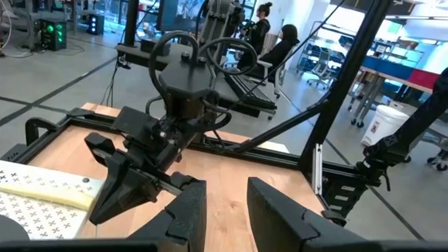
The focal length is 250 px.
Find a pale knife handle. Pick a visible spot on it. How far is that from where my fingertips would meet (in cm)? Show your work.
Where the fingertips would meet: at (225, 186), depth ≈ 11.0 cm
Pale knife handle: at (68, 197), depth ≈ 30.4 cm
Forward = object depth - fingertip depth = 30.4 - 11.0 = 19.4 cm
Right of the fingertips ≈ -17.3 cm
Down from the fingertips ≈ 4.8 cm
Distance = √(forward² + right² + down²) = √(19.4² + (-17.3)² + 4.8²) = 26.4 cm
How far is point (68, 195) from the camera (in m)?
0.31
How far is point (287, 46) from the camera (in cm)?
330.3
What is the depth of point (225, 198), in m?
0.60
